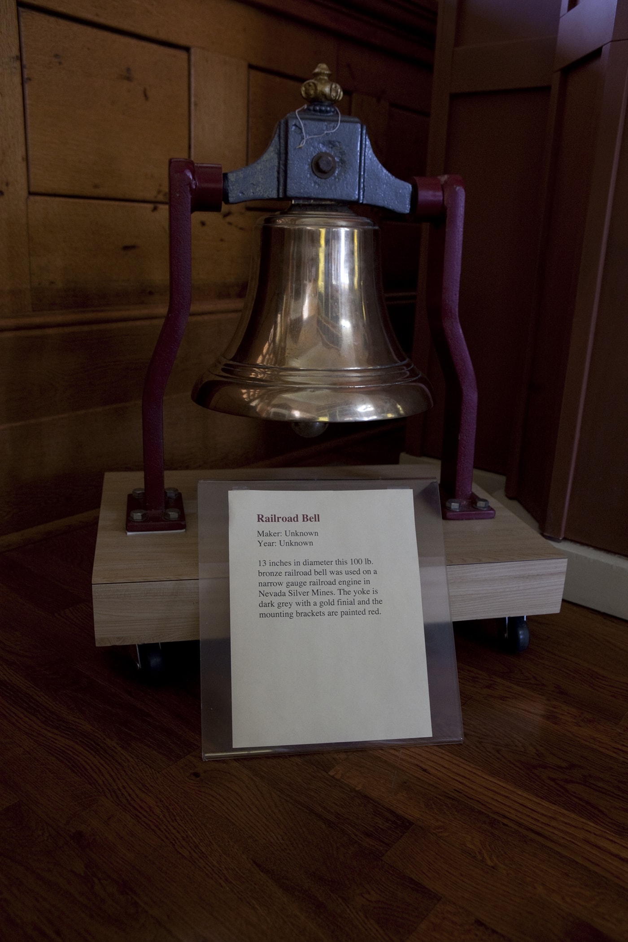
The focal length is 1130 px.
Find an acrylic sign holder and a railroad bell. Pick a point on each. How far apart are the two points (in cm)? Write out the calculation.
Acrylic sign holder: at (220, 613), depth ≈ 130.8 cm
Railroad bell: at (316, 302), depth ≈ 142.5 cm
Difference across the image ≈ 39.3 cm
Depth difference = 142.5 − 130.8 = 11.7 cm
Straight-line distance = √(difference across the image² + depth difference²) = √(39.3² + 11.7²) = 41.0 cm
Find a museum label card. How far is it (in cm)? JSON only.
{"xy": [325, 618], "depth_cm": 129.6}
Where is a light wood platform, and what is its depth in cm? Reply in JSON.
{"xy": [172, 566], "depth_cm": 136.6}
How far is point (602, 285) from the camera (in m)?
1.547
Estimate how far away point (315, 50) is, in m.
2.057
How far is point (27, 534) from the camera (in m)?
1.769
